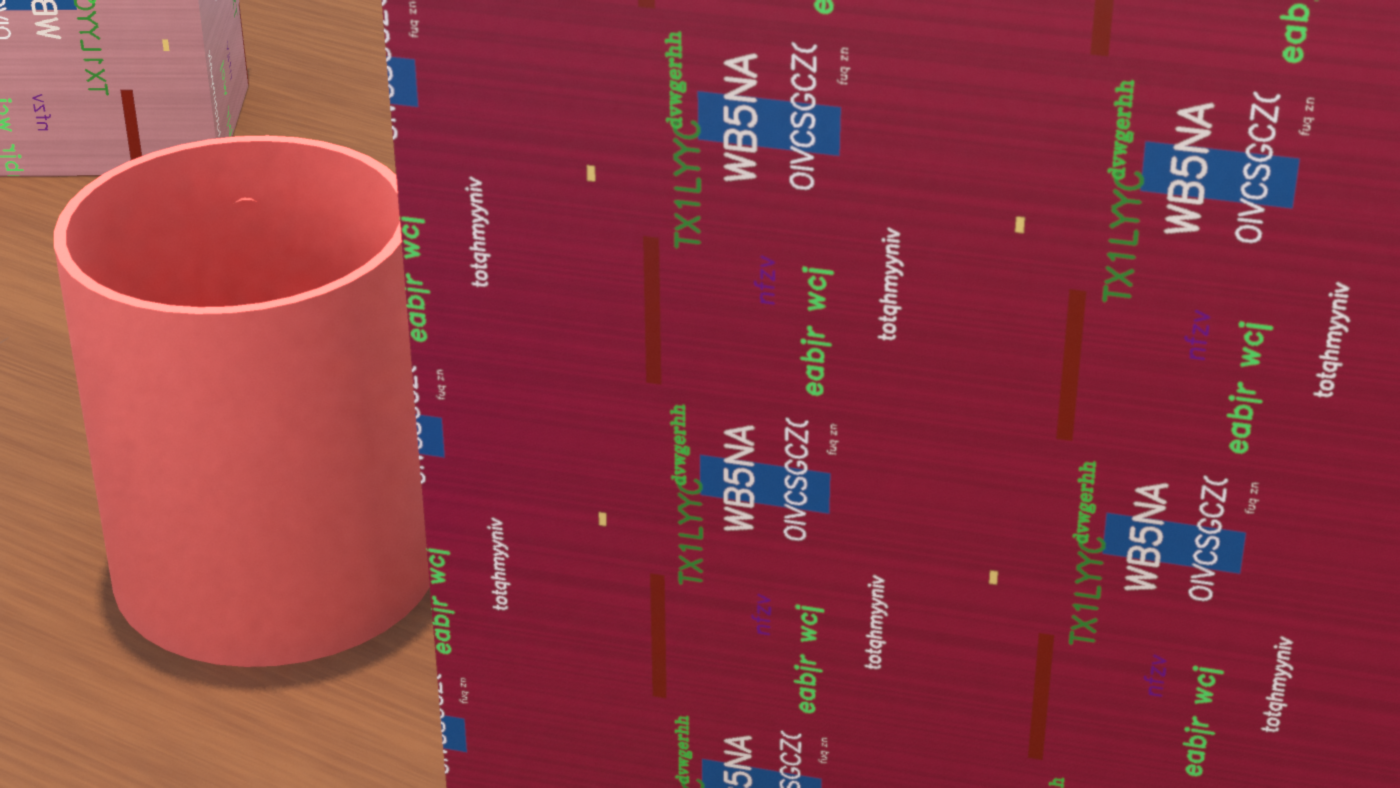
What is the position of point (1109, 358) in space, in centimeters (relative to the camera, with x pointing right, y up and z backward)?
(7.5, 0.6, -46.2)

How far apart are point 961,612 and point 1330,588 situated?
0.235ft

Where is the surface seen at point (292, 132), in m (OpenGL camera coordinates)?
(-0.150, 0.096, -0.934)

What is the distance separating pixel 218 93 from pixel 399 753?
0.335 meters

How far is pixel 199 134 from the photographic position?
0.897 m

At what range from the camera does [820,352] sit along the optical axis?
0.477m

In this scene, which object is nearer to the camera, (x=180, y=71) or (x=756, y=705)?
(x=756, y=705)

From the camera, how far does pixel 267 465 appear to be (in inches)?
25.43

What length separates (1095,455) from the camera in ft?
1.556

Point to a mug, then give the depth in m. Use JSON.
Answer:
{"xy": [251, 402], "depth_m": 0.635}

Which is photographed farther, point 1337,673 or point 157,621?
point 157,621

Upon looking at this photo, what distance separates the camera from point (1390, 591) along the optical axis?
0.475 metres

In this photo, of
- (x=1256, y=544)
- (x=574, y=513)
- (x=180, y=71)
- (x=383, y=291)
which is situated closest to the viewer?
(x=1256, y=544)

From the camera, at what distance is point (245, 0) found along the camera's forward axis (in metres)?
1.029

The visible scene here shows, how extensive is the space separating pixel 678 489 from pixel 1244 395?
0.113 meters

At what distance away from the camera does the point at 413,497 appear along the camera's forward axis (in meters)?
0.686

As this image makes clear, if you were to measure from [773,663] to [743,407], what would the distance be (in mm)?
63

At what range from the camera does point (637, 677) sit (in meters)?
0.534
